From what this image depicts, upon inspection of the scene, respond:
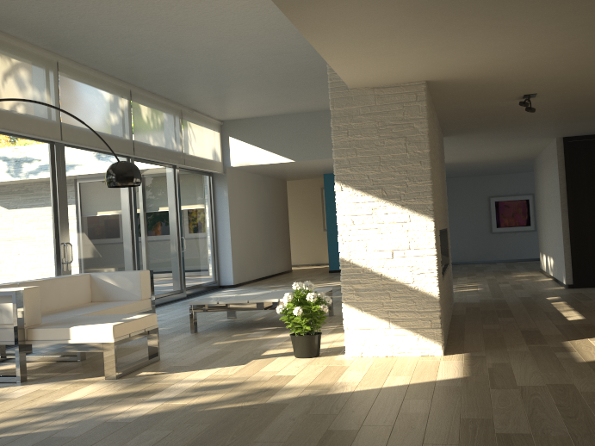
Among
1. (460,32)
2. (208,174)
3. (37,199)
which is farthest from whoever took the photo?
(208,174)

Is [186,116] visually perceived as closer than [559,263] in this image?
No

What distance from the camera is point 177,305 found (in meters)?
10.8

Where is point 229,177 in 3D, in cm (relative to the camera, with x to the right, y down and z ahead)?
(-125, -83, 1401)

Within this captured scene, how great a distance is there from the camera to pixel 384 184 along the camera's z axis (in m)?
5.54

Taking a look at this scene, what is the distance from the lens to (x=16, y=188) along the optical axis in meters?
7.48

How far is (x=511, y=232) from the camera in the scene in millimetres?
17156

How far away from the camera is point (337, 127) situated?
561cm

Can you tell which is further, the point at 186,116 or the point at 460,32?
the point at 186,116

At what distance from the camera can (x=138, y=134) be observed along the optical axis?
10276 mm

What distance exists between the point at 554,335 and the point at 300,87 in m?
6.13

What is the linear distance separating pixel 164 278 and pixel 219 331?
397cm

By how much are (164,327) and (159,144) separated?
145 inches

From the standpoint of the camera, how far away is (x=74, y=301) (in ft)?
23.1

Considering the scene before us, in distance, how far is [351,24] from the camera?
384cm

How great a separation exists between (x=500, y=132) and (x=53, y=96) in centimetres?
508

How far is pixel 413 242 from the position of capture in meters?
5.49

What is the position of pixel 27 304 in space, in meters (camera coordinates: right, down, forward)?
(-1.93, 0.58, 5.38)

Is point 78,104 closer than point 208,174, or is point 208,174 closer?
point 78,104

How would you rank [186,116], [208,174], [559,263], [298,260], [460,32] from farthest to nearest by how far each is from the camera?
[298,260]
[208,174]
[186,116]
[559,263]
[460,32]

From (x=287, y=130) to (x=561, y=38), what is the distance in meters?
9.32

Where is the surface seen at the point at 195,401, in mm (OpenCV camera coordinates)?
(-581, 1021, 4344)

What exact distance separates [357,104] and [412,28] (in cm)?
157
